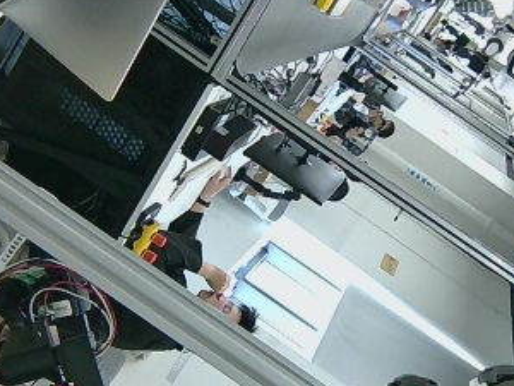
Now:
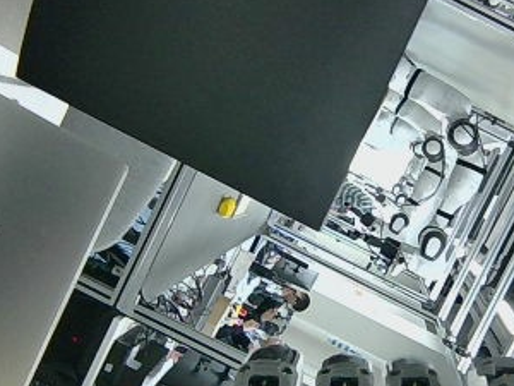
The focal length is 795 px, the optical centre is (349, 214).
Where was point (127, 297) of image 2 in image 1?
[222, 67]
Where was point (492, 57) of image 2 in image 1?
out of view
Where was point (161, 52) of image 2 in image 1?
out of view
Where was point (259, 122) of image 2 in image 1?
out of view
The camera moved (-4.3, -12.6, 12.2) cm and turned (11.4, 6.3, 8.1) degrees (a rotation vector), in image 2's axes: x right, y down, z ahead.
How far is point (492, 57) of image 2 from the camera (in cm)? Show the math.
In image 1: out of view, so can't triangulate
Depth by eye: about 266.5 cm
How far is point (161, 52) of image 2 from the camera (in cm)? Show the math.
In image 1: out of view, so can't triangulate
Depth by eye: about 68.3 cm
